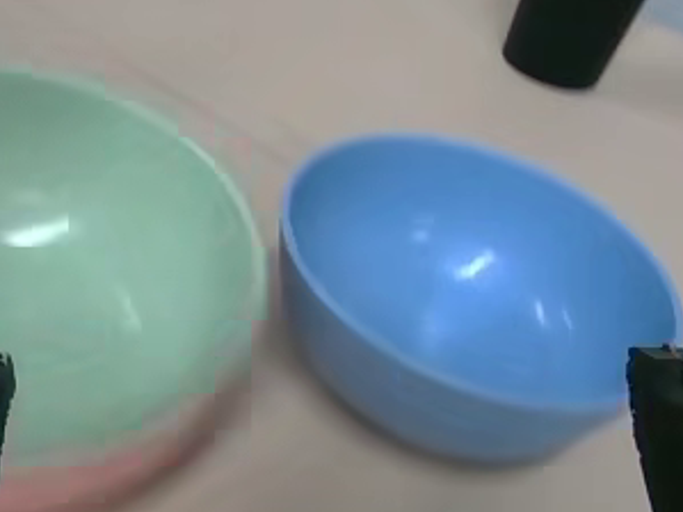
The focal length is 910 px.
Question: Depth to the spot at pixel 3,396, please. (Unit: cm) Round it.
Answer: It's about 10 cm away.

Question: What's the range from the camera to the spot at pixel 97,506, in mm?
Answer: I'd estimate 232 mm.

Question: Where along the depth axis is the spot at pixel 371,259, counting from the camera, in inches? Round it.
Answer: It's roughly 13 in from the lens.

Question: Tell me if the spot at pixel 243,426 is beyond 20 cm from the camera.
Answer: yes

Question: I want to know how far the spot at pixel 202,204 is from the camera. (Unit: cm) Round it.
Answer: About 28 cm from the camera.

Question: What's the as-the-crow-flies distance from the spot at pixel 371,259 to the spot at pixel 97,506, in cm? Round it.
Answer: Roughly 14 cm in a straight line.

